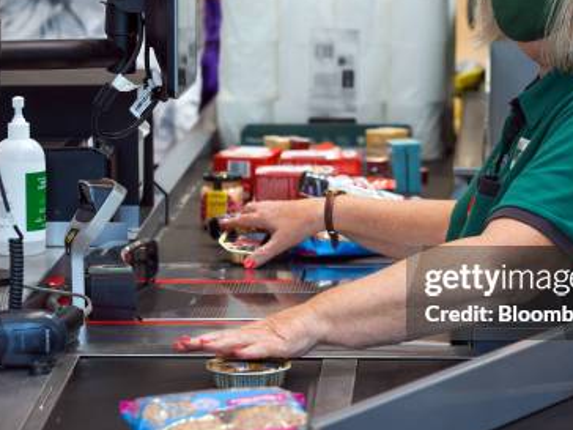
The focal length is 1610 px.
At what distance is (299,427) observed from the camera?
6.42 ft

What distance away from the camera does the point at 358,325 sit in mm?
2386

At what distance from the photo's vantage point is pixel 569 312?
2276 millimetres

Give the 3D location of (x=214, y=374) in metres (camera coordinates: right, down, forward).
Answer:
(-0.10, 0.22, 2.29)

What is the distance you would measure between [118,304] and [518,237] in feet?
2.32

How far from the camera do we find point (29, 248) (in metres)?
2.95

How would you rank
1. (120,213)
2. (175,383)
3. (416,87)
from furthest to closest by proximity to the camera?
1. (416,87)
2. (120,213)
3. (175,383)

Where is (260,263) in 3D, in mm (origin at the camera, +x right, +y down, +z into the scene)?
(-51, 96, 3162)

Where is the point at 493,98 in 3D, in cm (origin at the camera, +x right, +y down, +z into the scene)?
(50, -28, 391)

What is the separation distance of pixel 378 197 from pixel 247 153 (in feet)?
1.66

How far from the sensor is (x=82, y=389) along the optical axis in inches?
90.8

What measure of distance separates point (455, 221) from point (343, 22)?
1546 mm

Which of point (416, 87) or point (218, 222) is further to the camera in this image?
point (416, 87)

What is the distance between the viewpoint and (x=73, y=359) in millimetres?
2437

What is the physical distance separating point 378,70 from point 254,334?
211cm

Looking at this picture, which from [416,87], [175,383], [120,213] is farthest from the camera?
[416,87]

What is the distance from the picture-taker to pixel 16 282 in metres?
2.46

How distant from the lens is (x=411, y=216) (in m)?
3.09

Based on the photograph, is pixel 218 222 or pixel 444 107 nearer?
pixel 218 222

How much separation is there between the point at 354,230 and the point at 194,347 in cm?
84

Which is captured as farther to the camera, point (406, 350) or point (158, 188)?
point (158, 188)

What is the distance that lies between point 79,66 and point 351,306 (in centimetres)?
99

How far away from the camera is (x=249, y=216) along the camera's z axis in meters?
3.19
